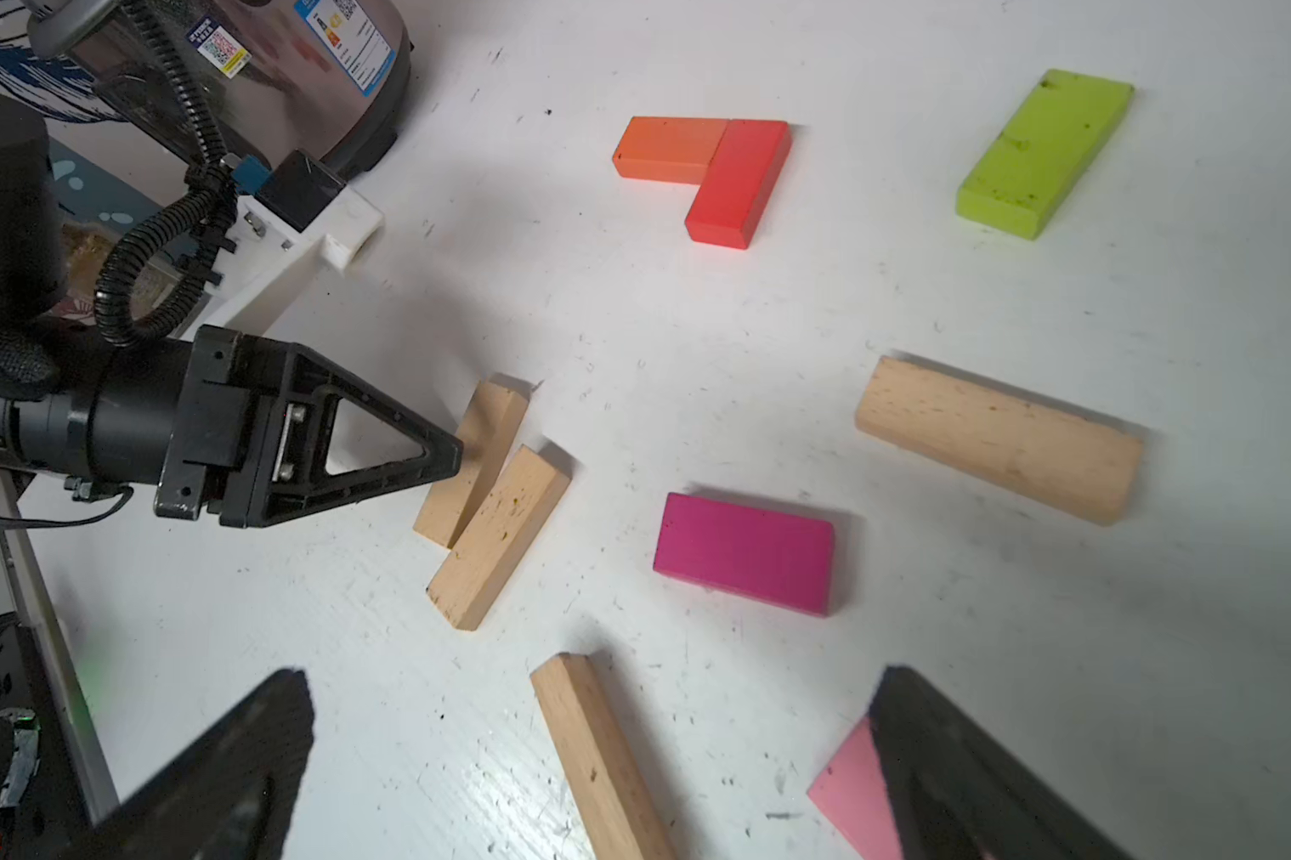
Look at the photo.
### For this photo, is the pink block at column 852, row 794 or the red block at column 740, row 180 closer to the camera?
The pink block is closest.

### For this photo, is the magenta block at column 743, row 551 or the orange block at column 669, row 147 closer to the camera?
The magenta block is closest.

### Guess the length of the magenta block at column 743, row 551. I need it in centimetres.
close to 6.2cm

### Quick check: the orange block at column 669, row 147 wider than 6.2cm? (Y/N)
N

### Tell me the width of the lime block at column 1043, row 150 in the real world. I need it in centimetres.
Around 3.2cm across.

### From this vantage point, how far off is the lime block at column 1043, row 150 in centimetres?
About 21.5cm from the camera.

